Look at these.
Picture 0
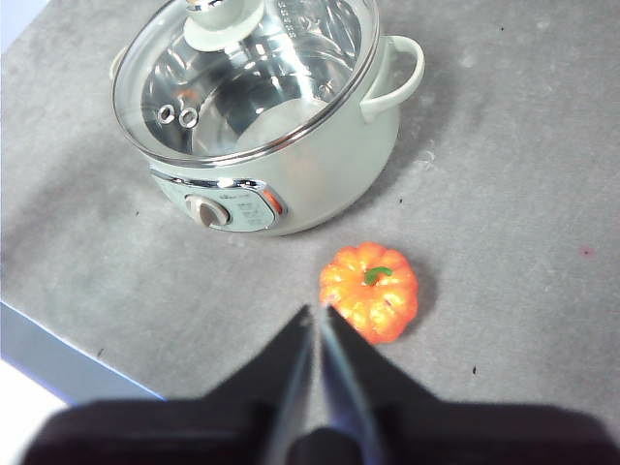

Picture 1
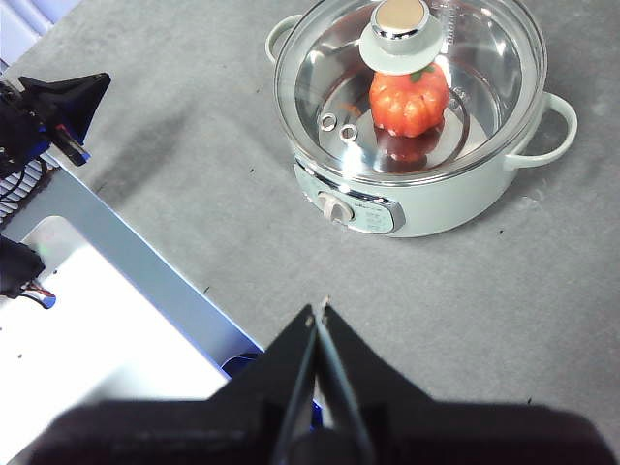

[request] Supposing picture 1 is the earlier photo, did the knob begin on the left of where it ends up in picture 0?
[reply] no
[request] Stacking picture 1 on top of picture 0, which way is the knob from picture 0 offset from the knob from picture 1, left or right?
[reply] left
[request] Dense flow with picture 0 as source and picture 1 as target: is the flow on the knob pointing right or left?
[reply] right
